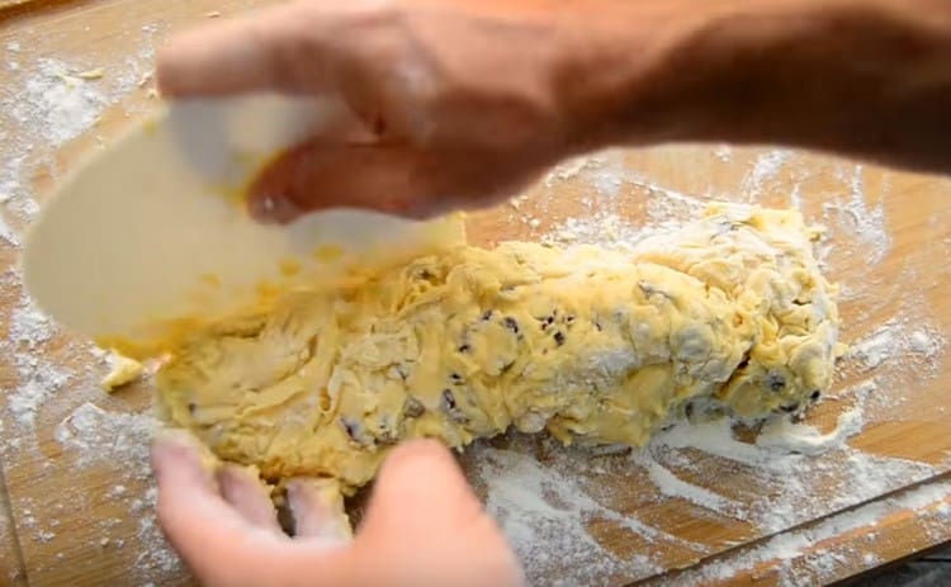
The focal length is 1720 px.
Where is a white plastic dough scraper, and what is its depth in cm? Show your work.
Position in the image: (190, 221)
Endpoints: (23, 266), (434, 225)
Span in pixels = √((434 - 23)² + (266 - 225)²) = 413 px
Physical span ≈ 16.0 cm
Distance from the camera = focal length × physical span / span in pixels = 1720 × 16.0 / 413 = 66.6 cm
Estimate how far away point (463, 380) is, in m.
0.70
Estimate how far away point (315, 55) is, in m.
0.61
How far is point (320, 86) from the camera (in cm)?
62.1
